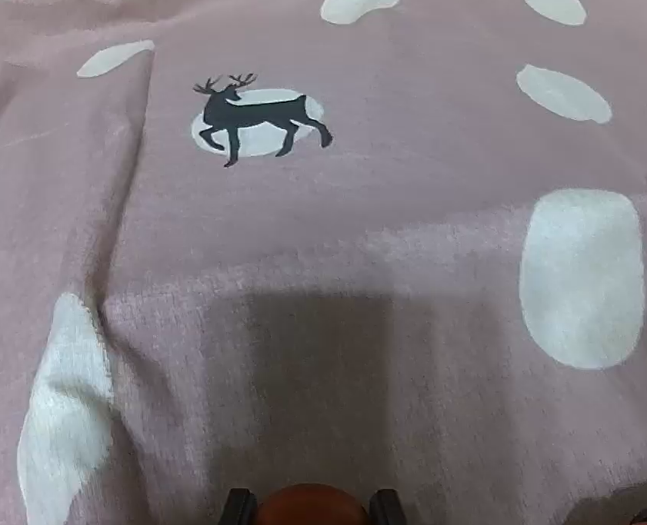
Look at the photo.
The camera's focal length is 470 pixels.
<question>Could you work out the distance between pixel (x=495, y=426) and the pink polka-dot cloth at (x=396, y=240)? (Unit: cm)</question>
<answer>6.4 centimetres.</answer>
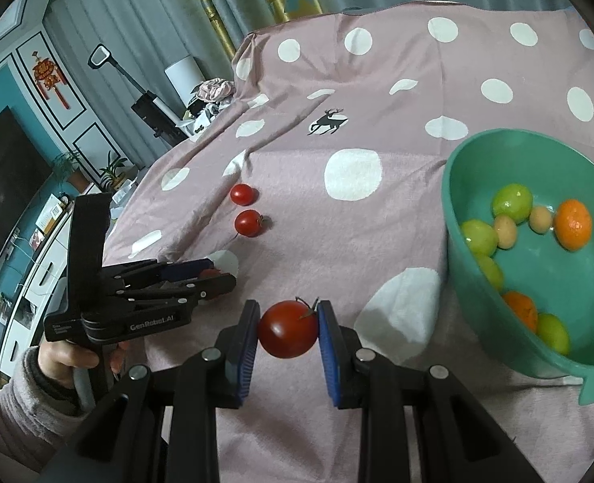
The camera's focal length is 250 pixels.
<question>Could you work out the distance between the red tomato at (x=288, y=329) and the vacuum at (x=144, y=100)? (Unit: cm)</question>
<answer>152.0 centimetres.</answer>
